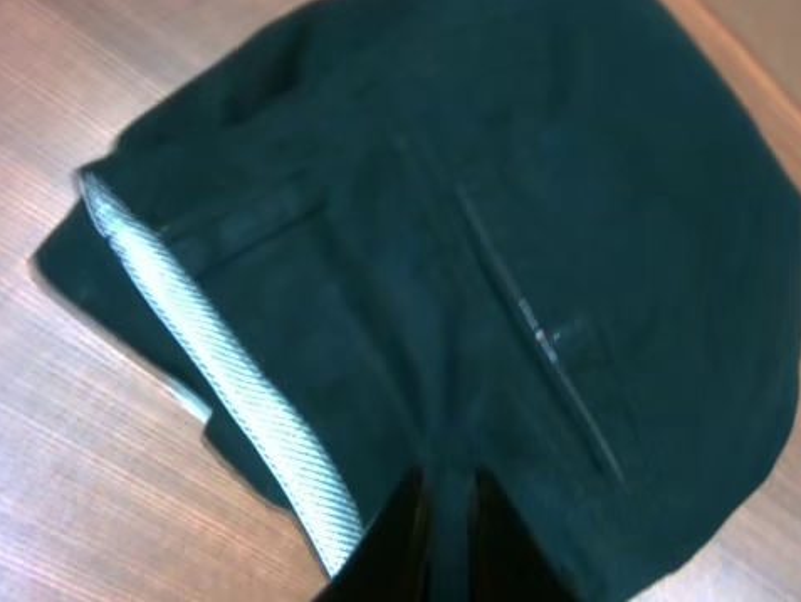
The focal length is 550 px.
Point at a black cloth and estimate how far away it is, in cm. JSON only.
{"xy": [554, 249], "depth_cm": 28.9}
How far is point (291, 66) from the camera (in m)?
0.258
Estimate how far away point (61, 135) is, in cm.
23.8
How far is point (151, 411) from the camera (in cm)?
24.2
